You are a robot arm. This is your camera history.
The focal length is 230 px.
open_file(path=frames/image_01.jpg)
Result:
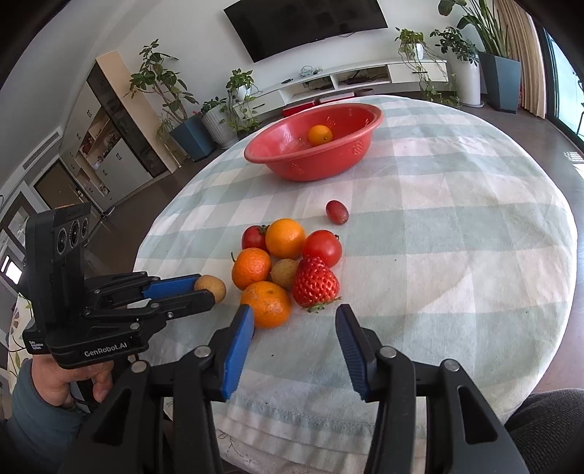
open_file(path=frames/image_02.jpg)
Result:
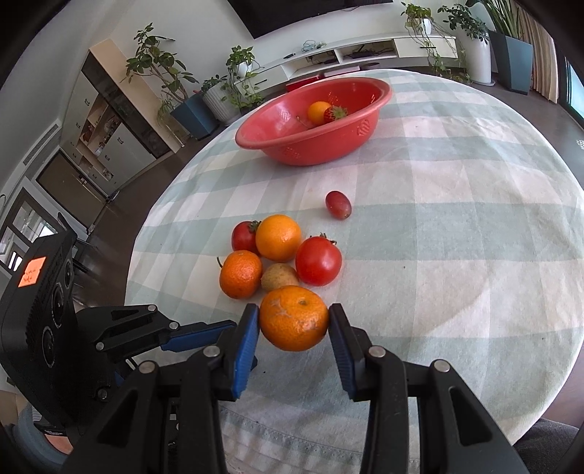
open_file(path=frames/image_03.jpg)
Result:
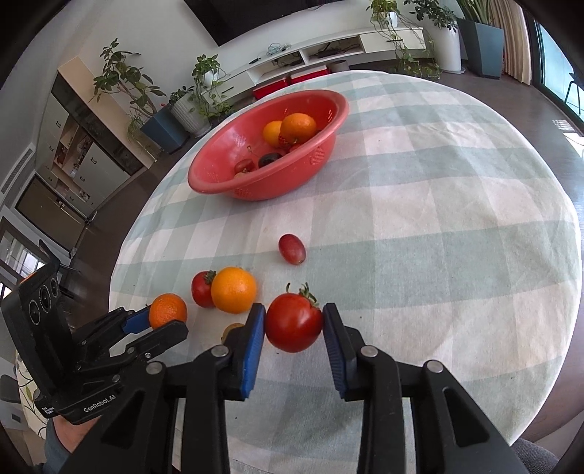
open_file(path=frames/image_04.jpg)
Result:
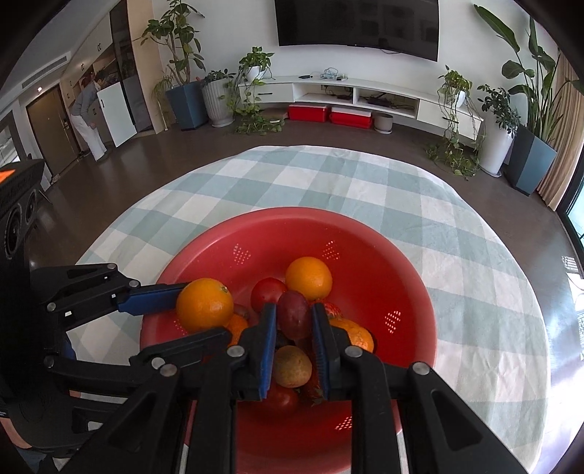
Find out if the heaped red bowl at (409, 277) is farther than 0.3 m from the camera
no
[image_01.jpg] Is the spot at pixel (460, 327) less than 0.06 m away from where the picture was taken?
no
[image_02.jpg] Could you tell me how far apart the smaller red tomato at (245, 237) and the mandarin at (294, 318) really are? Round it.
0.10 m
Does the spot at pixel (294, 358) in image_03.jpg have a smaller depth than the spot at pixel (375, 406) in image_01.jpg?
no
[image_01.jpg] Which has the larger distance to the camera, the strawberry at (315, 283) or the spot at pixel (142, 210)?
the spot at pixel (142, 210)
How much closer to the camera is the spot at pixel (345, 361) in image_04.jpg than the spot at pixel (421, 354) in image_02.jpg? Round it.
0.03 m
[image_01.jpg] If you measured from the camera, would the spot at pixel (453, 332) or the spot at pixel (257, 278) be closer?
the spot at pixel (453, 332)
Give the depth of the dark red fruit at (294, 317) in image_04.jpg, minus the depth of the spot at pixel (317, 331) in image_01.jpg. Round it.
-0.04 m
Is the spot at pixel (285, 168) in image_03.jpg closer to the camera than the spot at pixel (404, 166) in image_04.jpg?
yes
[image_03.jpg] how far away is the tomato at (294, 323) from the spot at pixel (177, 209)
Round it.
0.30 m
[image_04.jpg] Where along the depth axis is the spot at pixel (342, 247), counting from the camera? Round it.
0.19 m
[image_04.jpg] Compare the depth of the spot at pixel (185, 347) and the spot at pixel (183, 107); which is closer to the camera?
the spot at pixel (185, 347)
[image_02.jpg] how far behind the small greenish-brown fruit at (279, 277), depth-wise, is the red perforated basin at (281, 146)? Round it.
0.04 m
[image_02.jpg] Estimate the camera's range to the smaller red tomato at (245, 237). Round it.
0.19 m
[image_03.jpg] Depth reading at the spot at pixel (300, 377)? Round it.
0.13 m
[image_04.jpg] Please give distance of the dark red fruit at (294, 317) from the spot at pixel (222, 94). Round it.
2.22 m
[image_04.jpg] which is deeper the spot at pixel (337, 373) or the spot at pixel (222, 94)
the spot at pixel (222, 94)
